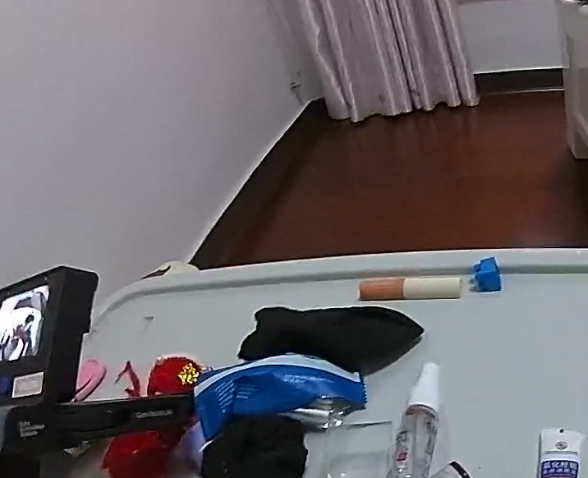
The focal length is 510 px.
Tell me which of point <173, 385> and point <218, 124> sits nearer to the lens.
point <173, 385>

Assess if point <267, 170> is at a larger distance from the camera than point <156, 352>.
Yes.

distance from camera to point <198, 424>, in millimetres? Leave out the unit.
312

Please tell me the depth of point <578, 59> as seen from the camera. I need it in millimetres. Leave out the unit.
999

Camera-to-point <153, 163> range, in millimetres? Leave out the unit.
1110

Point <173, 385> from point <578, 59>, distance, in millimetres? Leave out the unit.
1120

